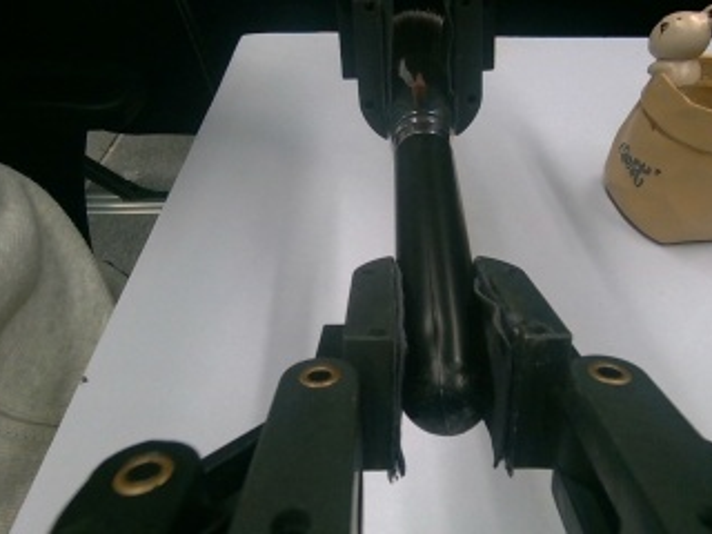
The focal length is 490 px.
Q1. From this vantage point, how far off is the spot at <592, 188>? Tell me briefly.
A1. 0.294 m from the camera.

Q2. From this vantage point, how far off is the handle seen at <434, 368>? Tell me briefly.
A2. 0.081 m from the camera.

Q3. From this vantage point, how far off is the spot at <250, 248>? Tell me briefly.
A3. 0.261 m from the camera.

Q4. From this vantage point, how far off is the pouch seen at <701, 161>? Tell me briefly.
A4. 0.218 m from the camera.

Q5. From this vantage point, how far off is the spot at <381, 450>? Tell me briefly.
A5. 0.075 m from the camera.

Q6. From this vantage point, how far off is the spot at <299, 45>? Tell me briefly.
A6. 0.464 m from the camera.

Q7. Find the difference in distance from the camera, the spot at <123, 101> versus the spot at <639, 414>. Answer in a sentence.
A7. The spot at <123, 101> is farther by 0.322 m.

